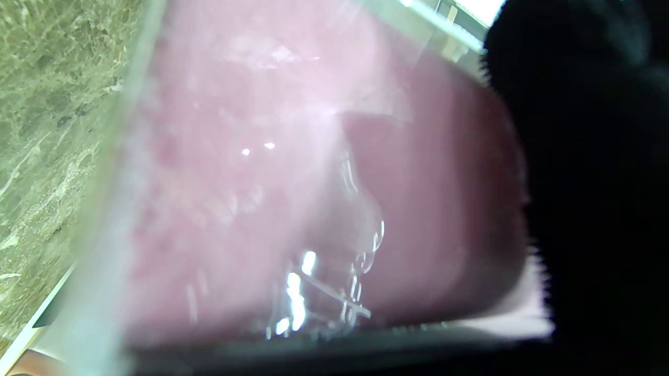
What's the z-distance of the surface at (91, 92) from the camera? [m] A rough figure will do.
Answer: 0.23 metres
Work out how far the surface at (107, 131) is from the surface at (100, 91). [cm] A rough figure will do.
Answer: 6 centimetres
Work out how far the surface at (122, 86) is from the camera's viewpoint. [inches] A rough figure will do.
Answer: 11 inches
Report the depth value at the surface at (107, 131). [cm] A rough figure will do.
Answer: 29 centimetres
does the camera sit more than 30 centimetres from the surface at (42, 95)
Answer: No
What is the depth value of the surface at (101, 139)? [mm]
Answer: 285 millimetres
